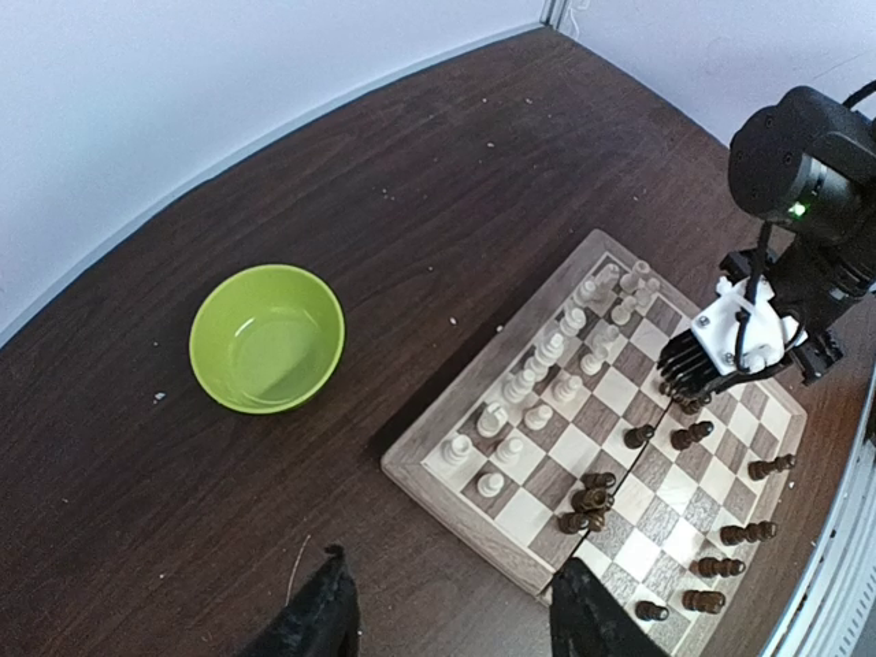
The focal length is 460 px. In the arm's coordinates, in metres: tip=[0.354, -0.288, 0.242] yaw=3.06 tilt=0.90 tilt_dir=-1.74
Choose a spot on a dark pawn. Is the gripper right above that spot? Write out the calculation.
Dark pawn: pixel (709, 567)
Where the gripper would land: (418, 565)
Offset right in the picture ≈ 0.215 m
Offset up in the picture ≈ -0.017 m
Picture right, in the arm's axes = (cos(yaw), sin(yaw)) = (cos(3.06), sin(3.06)) = (-0.997, 0.082)
Picture up, in the arm's axes = (-sin(yaw), cos(yaw)) = (-0.082, -0.997)
Move = offset right * picture right + offset up * picture up = 0.215 * (-0.997, 0.082) + (-0.017) * (-0.082, -0.997) = (-0.213, 0.035) m
Goal = tip + move = (0.354, -0.288) + (-0.213, 0.035) = (0.141, -0.253) m
Distance to move = sqrt((-0.213)^2 + 0.035^2) = 0.216 m
Lined up (within 0.02 m)? 0.216 >= 0.02, so no
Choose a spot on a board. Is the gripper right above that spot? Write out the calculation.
Board: pixel (676, 498)
Where the gripper would land: (418, 565)
Offset right in the picture ≈ 0.194 m
Offset up in the picture ≈ 0.041 m
Picture right, in the arm's axes = (cos(yaw), sin(yaw)) = (cos(3.06), sin(3.06)) = (-0.997, 0.082)
Picture up, in the arm's axes = (-sin(yaw), cos(yaw)) = (-0.082, -0.997)
Move = offset right * picture right + offset up * picture up = 0.194 * (-0.997, 0.082) + 0.041 * (-0.082, -0.997) = (-0.197, -0.025) m
Goal = tip + move = (0.354, -0.288) + (-0.197, -0.025) = (0.157, -0.313) m
Distance to move = sqrt((-0.197)^2 + (-0.025)^2) = 0.199 m
Lined up (within 0.02 m)? 0.199 >= 0.02, so no
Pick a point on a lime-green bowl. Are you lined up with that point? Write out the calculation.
Lime-green bowl: pixel (266, 342)
Where the gripper would land: (418, 565)
Offset right in the picture ≈ -0.124 m
Offset up in the picture ≈ 0.156 m
Picture right, in the arm's axes = (cos(yaw), sin(yaw)) = (cos(3.06), sin(3.06)) = (-0.997, 0.082)
Picture up, in the arm's axes = (-sin(yaw), cos(yaw)) = (-0.082, -0.997)
Move = offset right * picture right + offset up * picture up = -0.124 * (-0.997, 0.082) + 0.156 * (-0.082, -0.997) = (0.111, -0.166) m
Goal = tip + move = (0.354, -0.288) + (0.111, -0.166) = (0.465, -0.454) m
Distance to move = sqrt(0.111^2 + (-0.166)^2) = 0.200 m
Lined up (within 0.02 m)? 0.200 >= 0.02, so no
